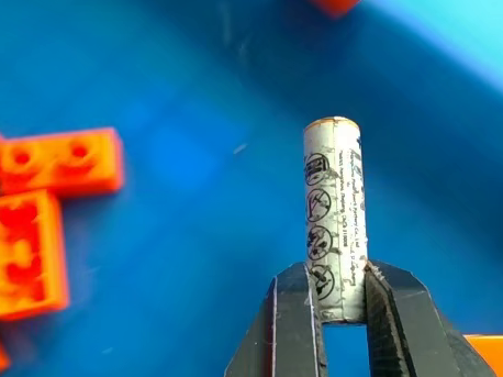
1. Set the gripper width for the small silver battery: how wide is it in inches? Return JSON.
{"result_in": 0.5}
